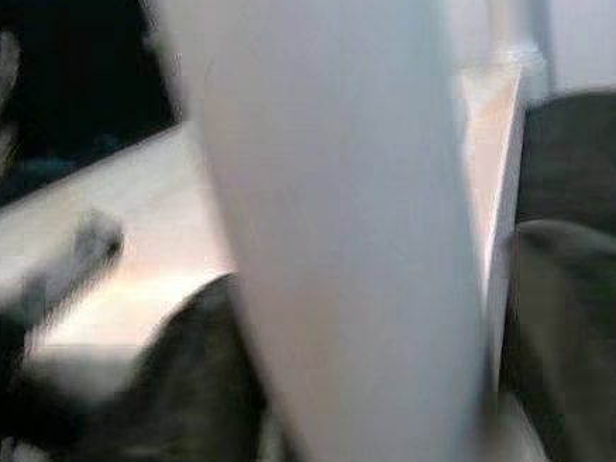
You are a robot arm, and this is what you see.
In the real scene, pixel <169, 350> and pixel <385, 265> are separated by 3 centimetres, point to point.
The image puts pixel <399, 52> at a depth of 6 centimetres.
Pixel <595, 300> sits 6 centimetres from the camera.
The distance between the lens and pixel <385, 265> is 7 centimetres.
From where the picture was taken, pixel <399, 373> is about 7 centimetres away.
